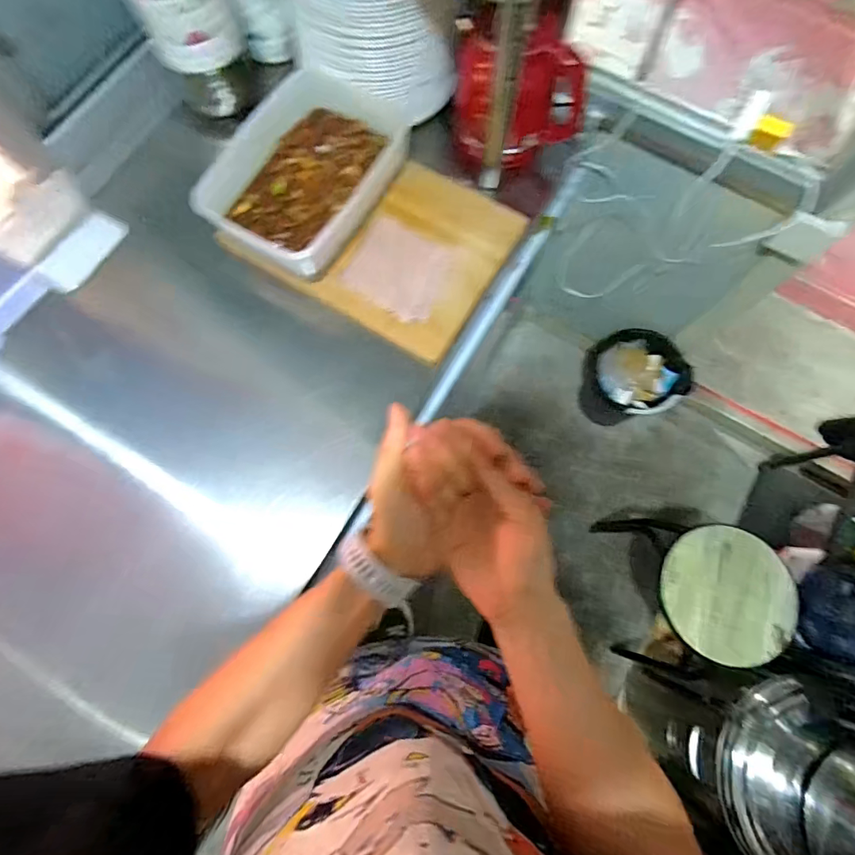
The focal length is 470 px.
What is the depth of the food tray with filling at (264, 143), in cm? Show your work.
Edge pixels: (366, 93), (247, 253)
Real size ≈ 30.9 cm
Size in pixels = √((366 - 247)² + (253 - 93)²) = 199 px
Depth = focal length · real size / size in pixels = 470 · 30.9 / 199 = 73.0 cm
